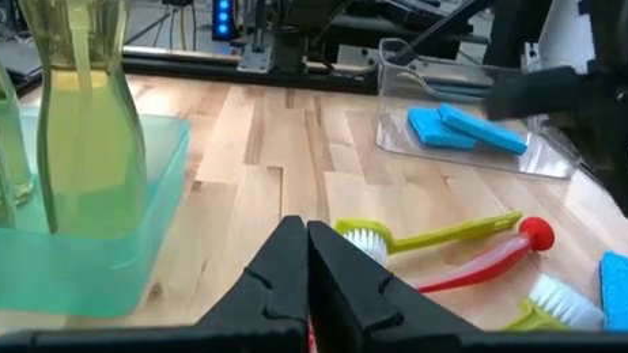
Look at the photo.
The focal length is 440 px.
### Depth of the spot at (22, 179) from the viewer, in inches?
I'd estimate 13.9 in.

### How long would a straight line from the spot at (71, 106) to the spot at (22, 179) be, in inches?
I'd say 5.8 in.

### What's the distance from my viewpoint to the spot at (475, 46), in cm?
Looks like 82.0 cm.

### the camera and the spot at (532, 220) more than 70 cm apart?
no

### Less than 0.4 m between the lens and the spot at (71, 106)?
yes

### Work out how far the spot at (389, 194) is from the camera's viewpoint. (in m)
Roughly 0.486 m from the viewpoint.

